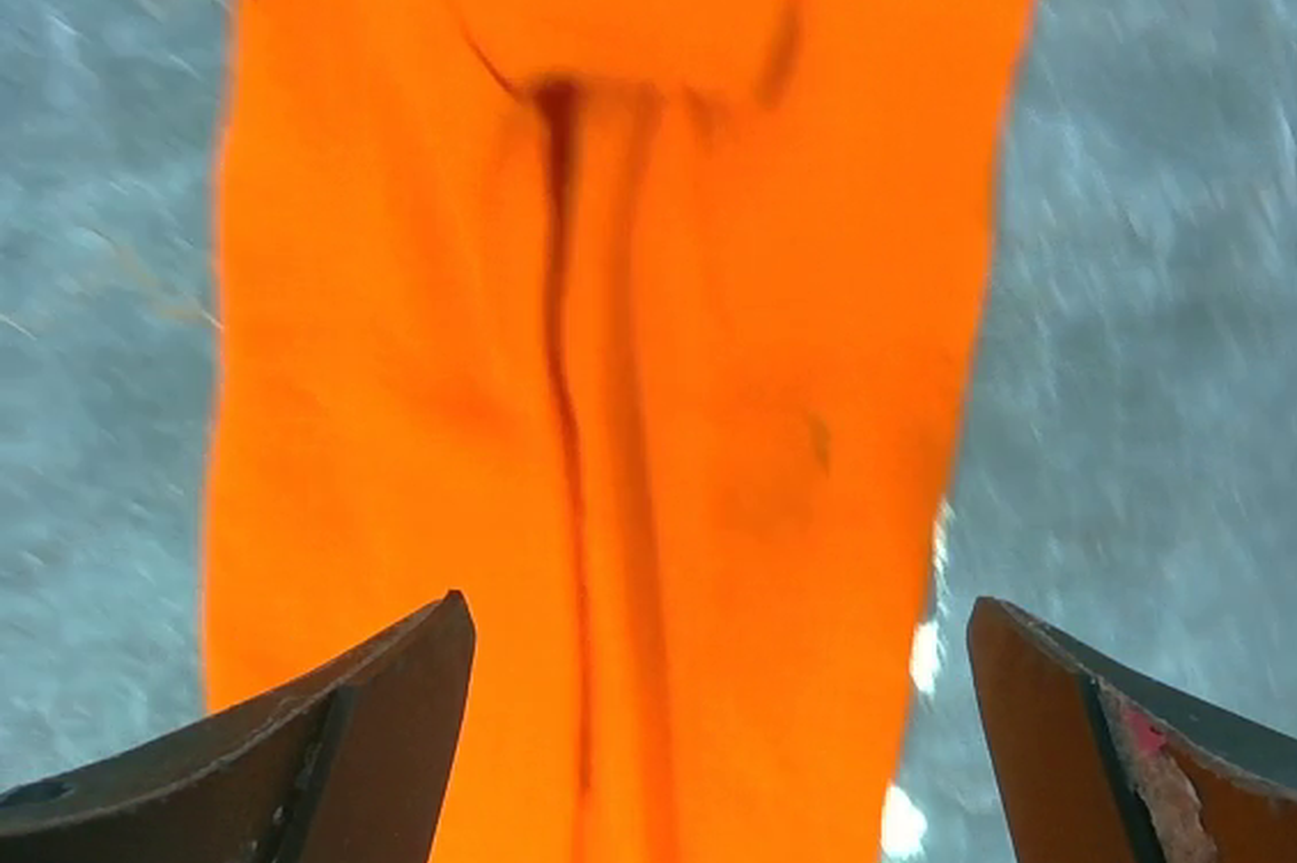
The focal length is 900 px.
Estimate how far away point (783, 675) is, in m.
0.241
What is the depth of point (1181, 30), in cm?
22.6
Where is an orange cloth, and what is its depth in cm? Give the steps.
Pixel: (593, 354)
Edge pixels: (212, 474), (937, 501)
Span in the image = √((937 − 212)² + (501 − 474)²) = 726 px
Actual span ≈ 19.9 cm
Depth = focal length × actual span ÷ span in the image = 900 × 19.9 ÷ 726 = 24.7 cm
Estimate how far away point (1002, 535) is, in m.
0.242
